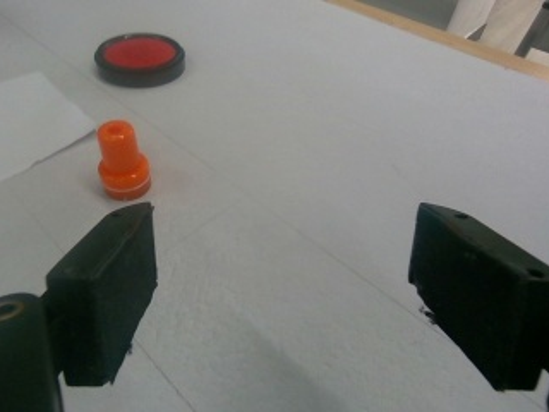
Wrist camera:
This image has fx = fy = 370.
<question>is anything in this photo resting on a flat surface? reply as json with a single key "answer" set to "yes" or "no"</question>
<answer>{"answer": "yes"}</answer>
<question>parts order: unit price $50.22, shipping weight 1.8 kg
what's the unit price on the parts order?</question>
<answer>$50.22</answer>
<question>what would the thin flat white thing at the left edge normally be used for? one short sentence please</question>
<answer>it looks like a sheet of paper, which is normally used for writing or printing on.</answer>
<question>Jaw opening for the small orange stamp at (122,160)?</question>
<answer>0.024 metres</answer>
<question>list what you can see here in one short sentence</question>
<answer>there's a round black thing with a red top, a small orange knob-shaped object, a white sheet and two black gripper jaws on or over a pale surface.</answer>
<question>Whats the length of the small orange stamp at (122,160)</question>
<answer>0.040 metres</answer>
